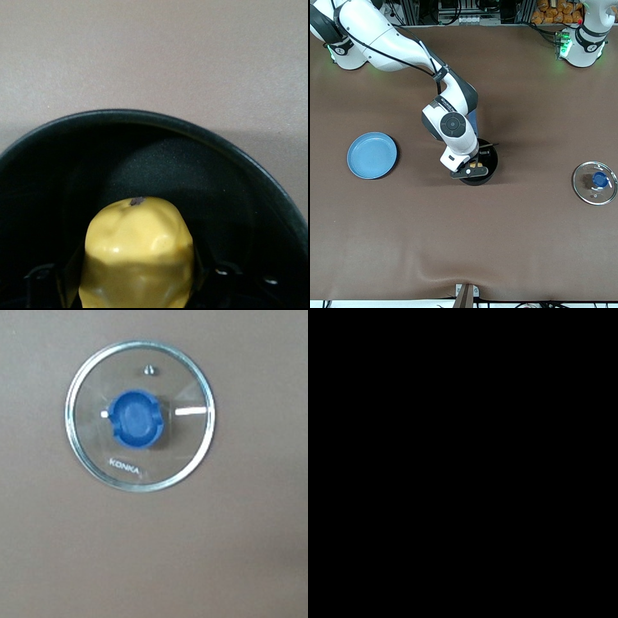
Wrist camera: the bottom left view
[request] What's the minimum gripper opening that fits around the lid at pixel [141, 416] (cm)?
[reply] approx. 17.3 cm
